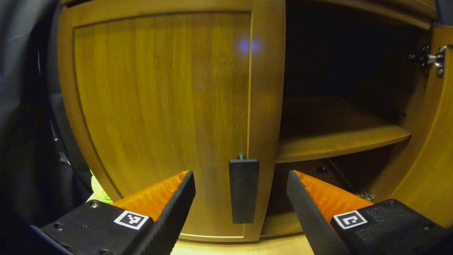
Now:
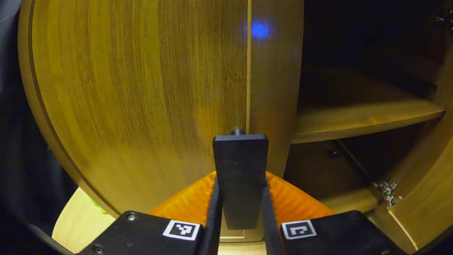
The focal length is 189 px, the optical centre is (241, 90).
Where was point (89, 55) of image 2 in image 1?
[140, 106]
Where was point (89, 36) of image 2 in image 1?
[140, 94]
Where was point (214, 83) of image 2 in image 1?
[228, 129]
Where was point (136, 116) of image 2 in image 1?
[174, 146]
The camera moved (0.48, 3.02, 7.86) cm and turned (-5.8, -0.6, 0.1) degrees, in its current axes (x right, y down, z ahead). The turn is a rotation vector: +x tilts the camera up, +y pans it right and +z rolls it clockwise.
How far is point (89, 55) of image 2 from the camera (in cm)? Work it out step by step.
Match in image 1: (140, 106)
Lens distortion: too large to triangulate
Depth ≈ 10.2 cm
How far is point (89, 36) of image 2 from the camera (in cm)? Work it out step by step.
Match in image 1: (140, 94)
Lens distortion: too large to triangulate
Depth ≈ 9.6 cm
